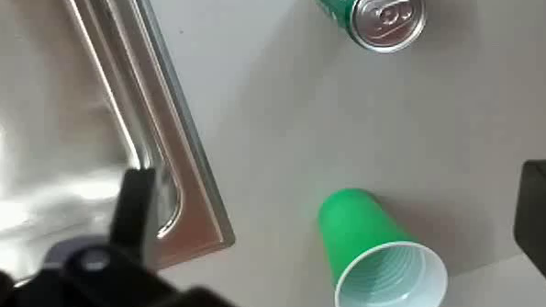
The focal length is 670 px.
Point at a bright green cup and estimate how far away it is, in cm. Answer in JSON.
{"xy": [391, 279], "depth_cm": 57.8}
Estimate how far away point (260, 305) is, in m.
0.676
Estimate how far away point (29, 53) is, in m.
0.636
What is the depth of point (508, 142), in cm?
63.1
